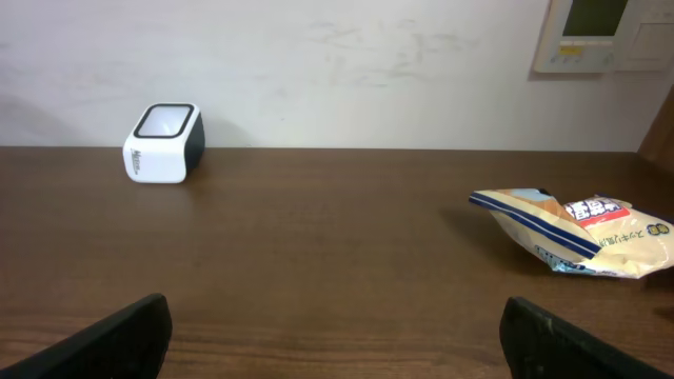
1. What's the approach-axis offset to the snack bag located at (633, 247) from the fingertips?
It's 20.7 cm.
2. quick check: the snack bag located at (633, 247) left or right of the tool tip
Confirmed: right.
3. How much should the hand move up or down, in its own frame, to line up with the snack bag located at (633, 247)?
It's 11.9 cm down.
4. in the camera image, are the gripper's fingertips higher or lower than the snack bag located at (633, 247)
In the camera image, the gripper's fingertips appear lower than the snack bag located at (633, 247).
